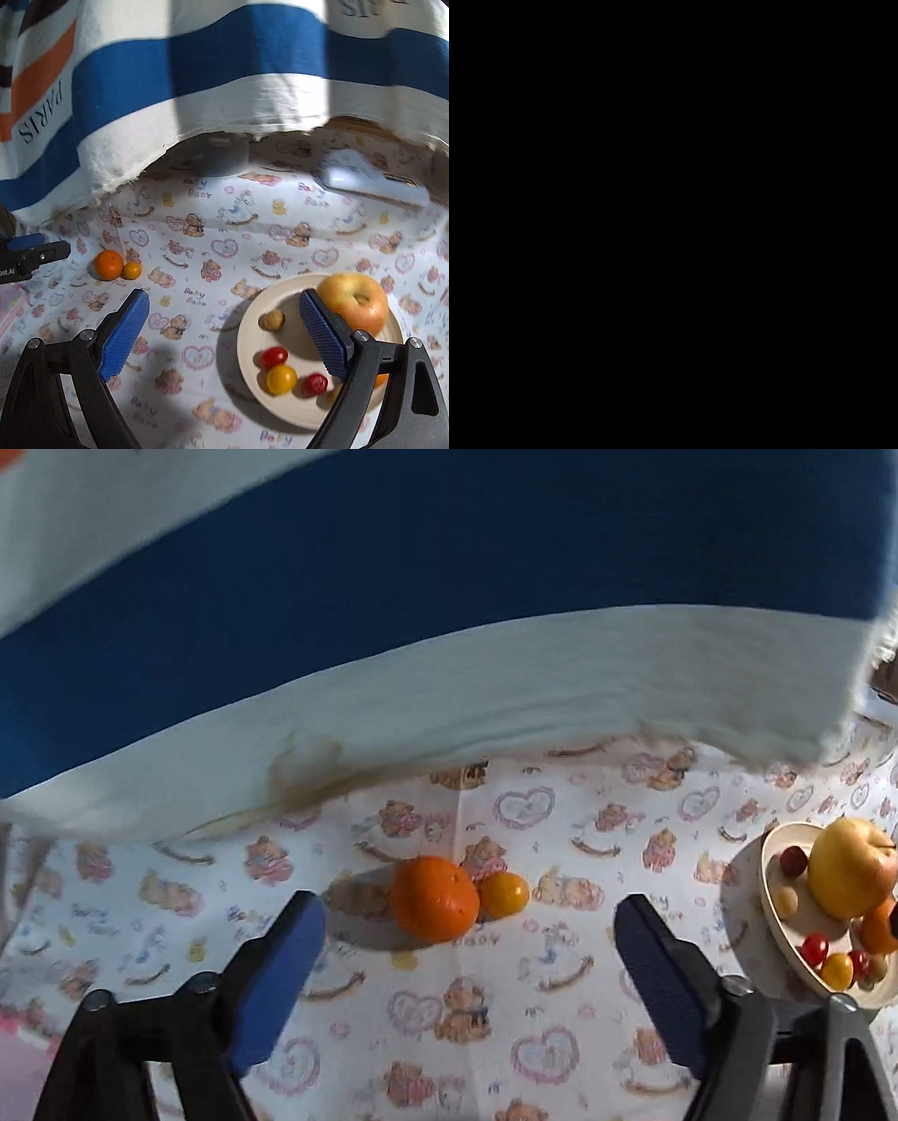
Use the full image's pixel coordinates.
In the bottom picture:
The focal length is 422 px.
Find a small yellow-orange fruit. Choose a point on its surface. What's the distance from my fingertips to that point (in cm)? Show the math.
Where the fingertips would meet: pixel (465, 891), depth ~ 13.1 cm
Small yellow-orange fruit: pixel (503, 895), depth ~ 24.0 cm
Forward = object depth - fingertip depth = 24.0 - 13.1 = 10.9 cm
Right of the fingertips ~ 2.2 cm
Down from the fingertips ~ 3.1 cm
Straight-line distance = sqrt(forward**2 + right**2 + down**2) = sqrt(10.9**2 + 2.2**2 + 3.1**2) = 11.5 cm
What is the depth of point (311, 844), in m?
0.23
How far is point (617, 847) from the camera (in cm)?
27.7
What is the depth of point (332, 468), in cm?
9.0
